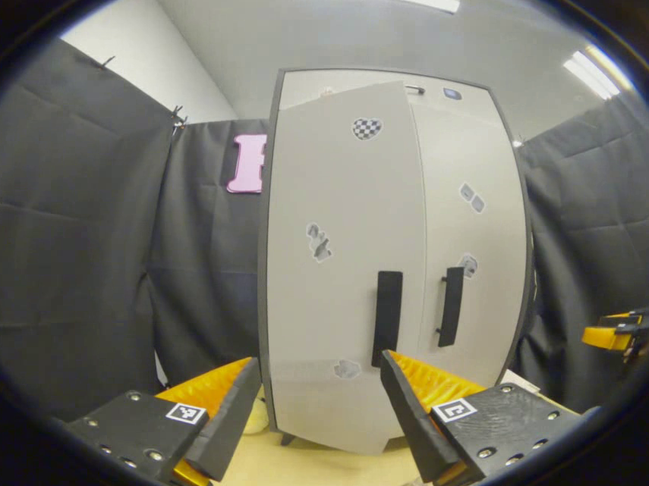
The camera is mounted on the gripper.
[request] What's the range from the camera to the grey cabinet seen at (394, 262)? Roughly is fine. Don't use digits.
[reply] Thirty-three centimetres
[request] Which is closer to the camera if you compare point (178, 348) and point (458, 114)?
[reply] Point (458, 114)
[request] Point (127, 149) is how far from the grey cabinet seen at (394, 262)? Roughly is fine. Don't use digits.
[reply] One hundred ten centimetres
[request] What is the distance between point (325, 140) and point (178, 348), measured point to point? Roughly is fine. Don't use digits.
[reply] One hundred three centimetres
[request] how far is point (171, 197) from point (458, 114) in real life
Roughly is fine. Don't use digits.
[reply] One hundred eleven centimetres
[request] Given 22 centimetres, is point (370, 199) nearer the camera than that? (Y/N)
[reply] N
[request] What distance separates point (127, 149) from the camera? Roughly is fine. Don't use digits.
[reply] Seventy centimetres
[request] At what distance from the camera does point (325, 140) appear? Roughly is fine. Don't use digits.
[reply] Thirty-nine centimetres
